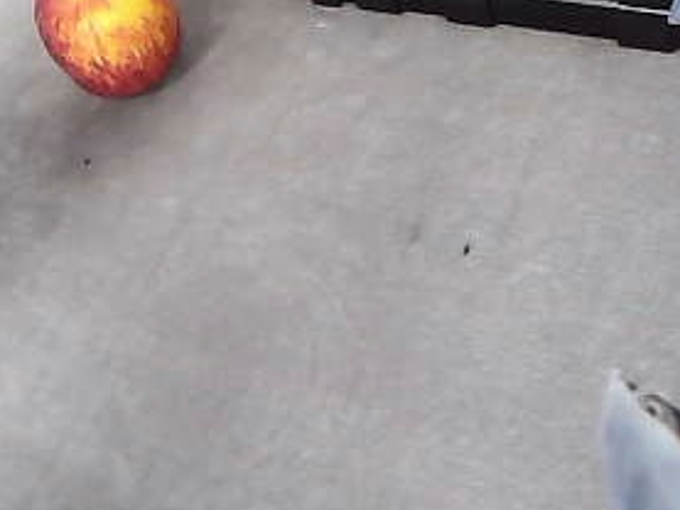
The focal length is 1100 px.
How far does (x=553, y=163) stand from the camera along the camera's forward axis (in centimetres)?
48.2

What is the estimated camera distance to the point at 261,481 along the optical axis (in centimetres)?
45.7

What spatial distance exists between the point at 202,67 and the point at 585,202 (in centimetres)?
21.7

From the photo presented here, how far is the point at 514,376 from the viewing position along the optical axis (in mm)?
444

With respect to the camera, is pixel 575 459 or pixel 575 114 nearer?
pixel 575 459

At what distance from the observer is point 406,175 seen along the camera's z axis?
503 mm

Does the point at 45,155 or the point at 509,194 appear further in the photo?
the point at 45,155

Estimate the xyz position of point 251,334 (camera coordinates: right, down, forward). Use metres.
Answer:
(-0.039, 0.035, 0.489)

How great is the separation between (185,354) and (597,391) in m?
0.18

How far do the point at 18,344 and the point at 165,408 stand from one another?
94 mm

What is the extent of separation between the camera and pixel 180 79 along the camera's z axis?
575mm

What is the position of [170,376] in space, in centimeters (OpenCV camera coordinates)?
(-7.6, 5.4, 49.3)

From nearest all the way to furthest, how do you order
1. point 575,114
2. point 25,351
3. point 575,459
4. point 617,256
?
point 575,459 < point 617,256 < point 575,114 < point 25,351

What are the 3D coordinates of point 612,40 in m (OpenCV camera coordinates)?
(0.121, -0.096, 0.501)

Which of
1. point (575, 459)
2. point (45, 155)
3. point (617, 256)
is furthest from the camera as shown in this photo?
point (45, 155)

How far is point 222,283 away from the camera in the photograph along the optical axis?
0.51 metres

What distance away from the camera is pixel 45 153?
1.915 feet

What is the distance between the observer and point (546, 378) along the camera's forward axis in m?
0.44

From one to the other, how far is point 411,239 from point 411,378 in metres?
0.06

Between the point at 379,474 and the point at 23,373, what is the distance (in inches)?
7.28

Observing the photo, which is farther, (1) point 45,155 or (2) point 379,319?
(1) point 45,155

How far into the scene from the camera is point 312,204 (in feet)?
1.68

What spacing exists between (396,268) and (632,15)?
0.483ft
